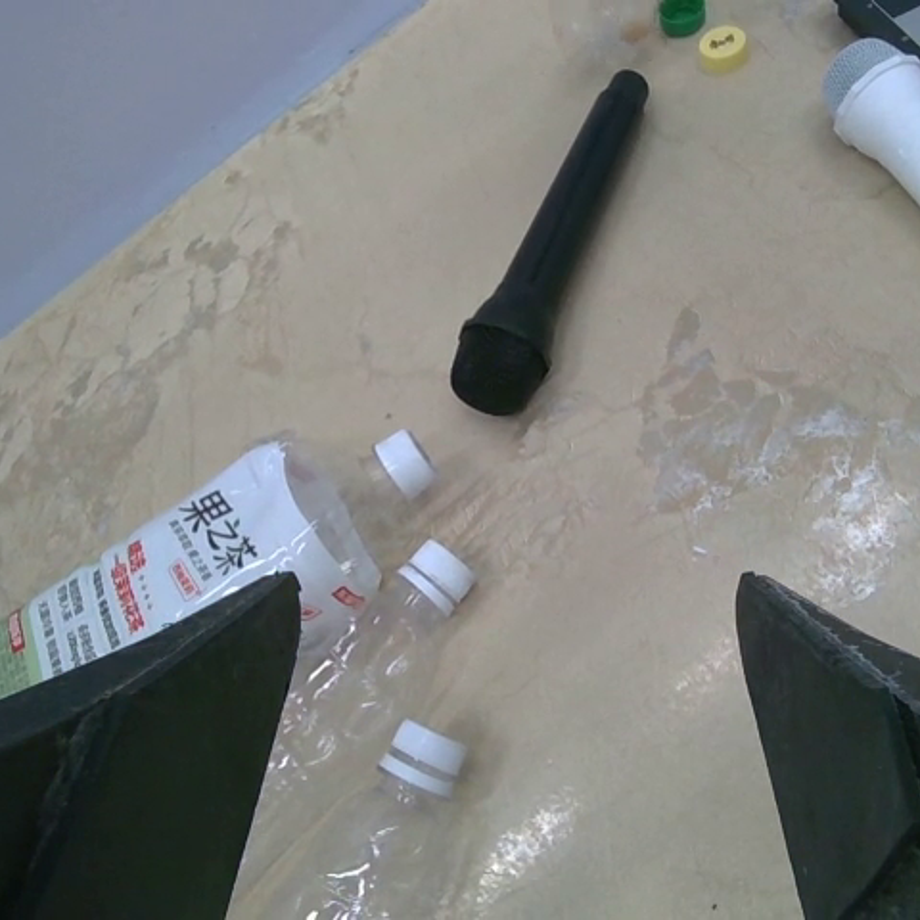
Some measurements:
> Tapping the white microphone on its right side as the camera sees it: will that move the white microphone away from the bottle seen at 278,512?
no
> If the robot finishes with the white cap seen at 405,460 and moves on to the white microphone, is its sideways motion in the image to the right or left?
right
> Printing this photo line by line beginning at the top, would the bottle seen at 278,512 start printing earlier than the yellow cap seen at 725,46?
no
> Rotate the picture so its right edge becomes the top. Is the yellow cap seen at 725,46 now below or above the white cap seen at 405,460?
above
